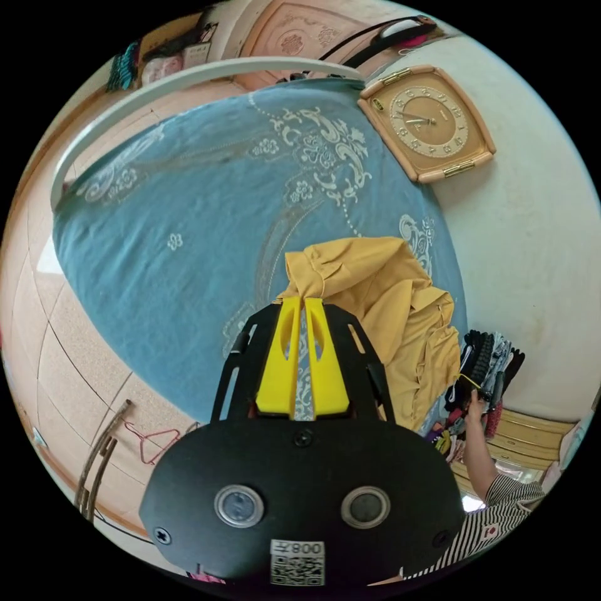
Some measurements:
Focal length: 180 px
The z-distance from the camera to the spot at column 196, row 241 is 23.8 cm.
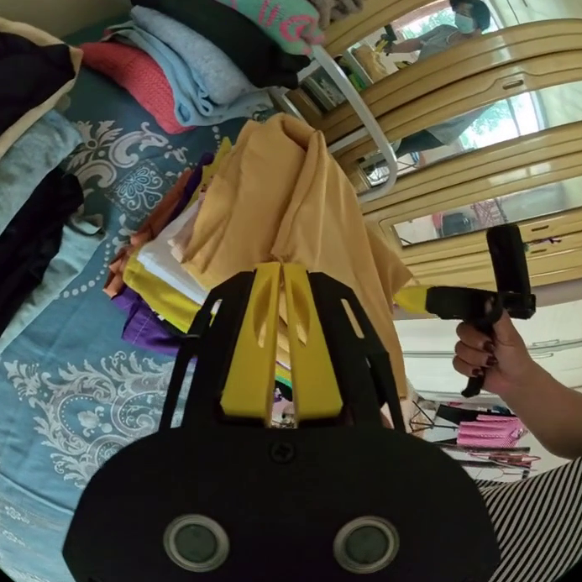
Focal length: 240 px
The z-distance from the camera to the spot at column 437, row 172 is 95.0 cm.
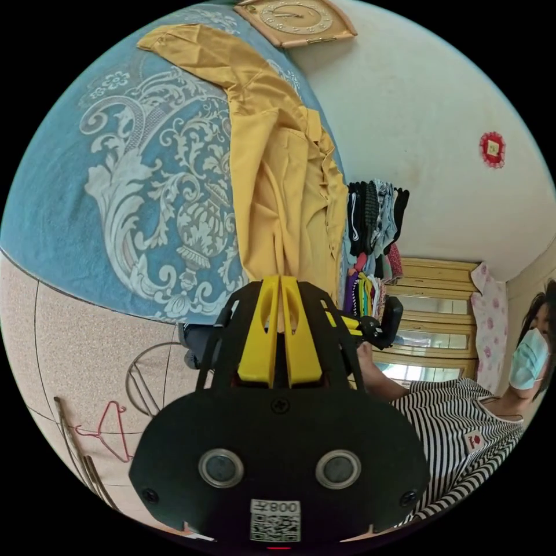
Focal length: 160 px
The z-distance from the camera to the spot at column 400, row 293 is 161.9 cm.
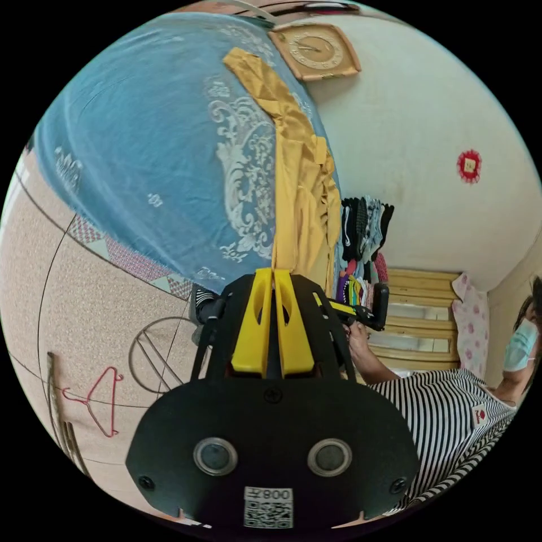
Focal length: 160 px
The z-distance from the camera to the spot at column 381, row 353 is 153.1 cm.
